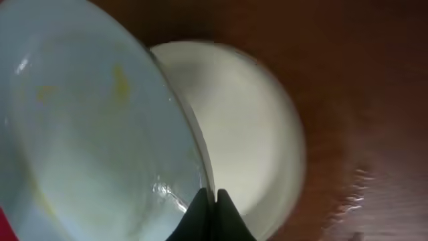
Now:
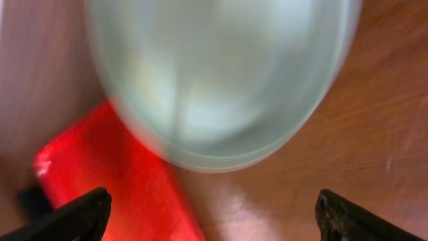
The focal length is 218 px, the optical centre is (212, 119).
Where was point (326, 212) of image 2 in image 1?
on the gripper
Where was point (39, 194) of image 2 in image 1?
out of view
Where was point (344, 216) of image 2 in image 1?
on the gripper
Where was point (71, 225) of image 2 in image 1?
on the gripper
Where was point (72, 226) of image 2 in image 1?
on the gripper
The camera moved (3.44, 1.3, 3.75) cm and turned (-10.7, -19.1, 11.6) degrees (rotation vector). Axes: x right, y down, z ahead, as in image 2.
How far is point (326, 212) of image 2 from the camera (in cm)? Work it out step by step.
Match in image 1: it moves with the camera, so can't triangulate
Estimated depth ≈ 8.7 cm
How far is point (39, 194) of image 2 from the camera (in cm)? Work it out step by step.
Match in image 1: out of view, so can't triangulate
Estimated depth ≈ 52.3 cm
